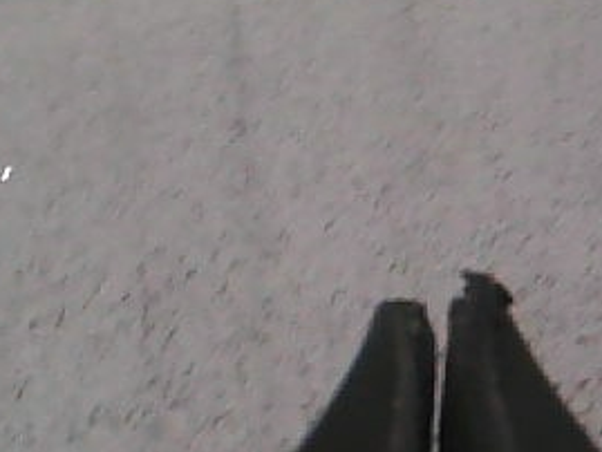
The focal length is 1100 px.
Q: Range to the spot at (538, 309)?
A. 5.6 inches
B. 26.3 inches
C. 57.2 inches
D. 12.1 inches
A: D. 12.1 inches
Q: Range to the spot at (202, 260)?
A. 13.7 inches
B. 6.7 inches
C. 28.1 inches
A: A. 13.7 inches
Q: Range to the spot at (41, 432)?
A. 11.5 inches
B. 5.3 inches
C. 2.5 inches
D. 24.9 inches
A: A. 11.5 inches
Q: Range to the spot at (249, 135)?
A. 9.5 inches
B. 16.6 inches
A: B. 16.6 inches
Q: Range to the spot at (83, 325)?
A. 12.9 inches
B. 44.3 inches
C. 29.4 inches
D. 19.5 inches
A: A. 12.9 inches
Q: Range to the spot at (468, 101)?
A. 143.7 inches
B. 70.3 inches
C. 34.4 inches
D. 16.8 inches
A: D. 16.8 inches
